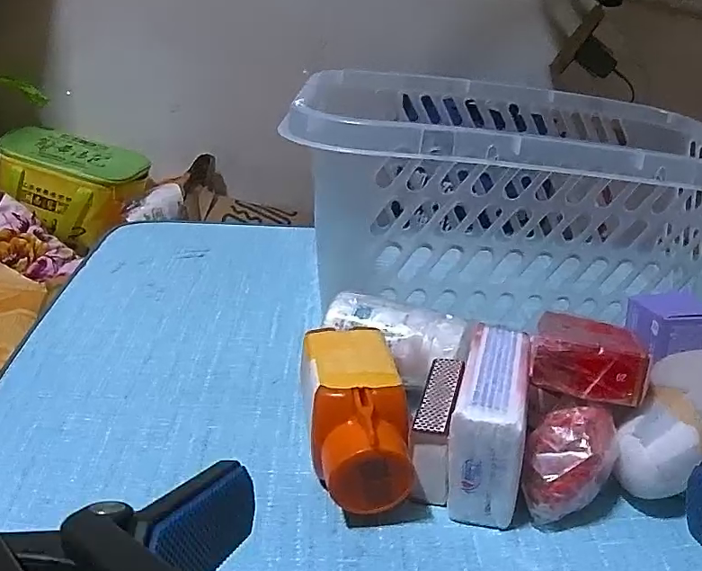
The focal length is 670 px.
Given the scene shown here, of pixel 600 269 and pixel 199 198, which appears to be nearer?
pixel 600 269

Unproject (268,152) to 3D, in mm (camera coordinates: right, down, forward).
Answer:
(-150, -234, 1167)

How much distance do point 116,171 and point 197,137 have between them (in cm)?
16.3

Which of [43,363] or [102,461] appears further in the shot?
[43,363]

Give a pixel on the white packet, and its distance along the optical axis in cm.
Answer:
[490, 428], 22.8 cm

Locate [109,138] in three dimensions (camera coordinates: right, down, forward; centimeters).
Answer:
(-45.5, -26.9, 116.7)

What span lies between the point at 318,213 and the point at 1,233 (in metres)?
0.783

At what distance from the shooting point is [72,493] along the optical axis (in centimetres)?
25.5

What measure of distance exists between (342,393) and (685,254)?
0.699 feet

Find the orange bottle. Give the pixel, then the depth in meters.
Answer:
[358, 428], 0.243 meters

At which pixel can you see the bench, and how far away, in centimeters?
(155,352), 35.7 centimeters

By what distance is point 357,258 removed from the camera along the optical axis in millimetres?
349

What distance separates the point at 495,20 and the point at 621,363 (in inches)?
36.79

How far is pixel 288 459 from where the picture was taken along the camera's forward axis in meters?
0.284

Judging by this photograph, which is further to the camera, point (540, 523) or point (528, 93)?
point (528, 93)

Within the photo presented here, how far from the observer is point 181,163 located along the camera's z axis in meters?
1.181

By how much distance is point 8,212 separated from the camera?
953 mm

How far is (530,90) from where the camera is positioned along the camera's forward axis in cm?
46.2

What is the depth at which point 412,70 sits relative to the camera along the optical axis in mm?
1093

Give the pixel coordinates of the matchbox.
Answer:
(436,419)

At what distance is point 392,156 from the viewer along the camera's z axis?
0.302m
